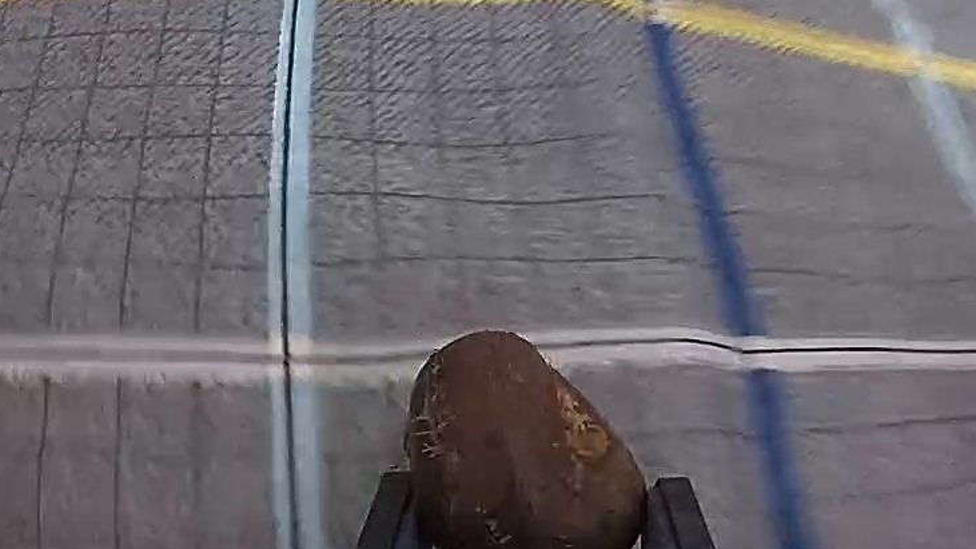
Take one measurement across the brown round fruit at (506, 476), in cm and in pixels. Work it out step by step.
Real size ≈ 2.9 cm
Edge pixels: (433, 544), (589, 401)
Apparent size = √((589 − 433)² + (544 − 401)²) = 212 px
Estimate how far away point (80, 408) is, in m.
0.139
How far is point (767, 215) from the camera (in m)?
0.200
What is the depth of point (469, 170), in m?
0.186
